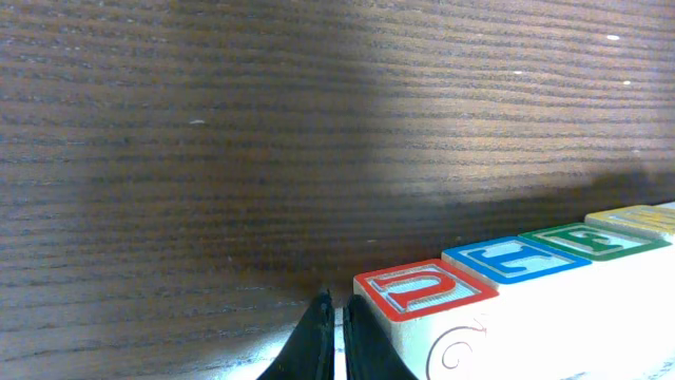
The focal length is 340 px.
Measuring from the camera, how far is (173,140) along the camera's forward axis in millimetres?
85

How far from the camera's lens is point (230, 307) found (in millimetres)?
93

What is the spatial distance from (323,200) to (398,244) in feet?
0.092

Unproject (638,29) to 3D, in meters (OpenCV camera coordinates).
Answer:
(0.112, -0.061, 0.128)

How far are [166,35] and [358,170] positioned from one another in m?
0.060

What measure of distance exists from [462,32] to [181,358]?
0.409ft

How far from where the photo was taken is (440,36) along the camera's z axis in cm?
10.4

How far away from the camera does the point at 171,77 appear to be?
83 millimetres

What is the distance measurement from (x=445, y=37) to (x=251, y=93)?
2.41 inches

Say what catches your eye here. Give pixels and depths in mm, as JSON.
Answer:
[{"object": "red-framed block", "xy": [422, 290], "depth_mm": 88}]

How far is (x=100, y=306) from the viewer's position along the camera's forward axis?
84mm

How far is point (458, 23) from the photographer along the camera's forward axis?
0.345ft

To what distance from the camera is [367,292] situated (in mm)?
90

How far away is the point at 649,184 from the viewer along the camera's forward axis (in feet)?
0.455

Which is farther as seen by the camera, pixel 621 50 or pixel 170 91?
pixel 621 50

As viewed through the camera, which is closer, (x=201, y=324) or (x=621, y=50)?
(x=201, y=324)

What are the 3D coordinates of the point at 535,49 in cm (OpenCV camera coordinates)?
(6.6, -4.8, 11.5)
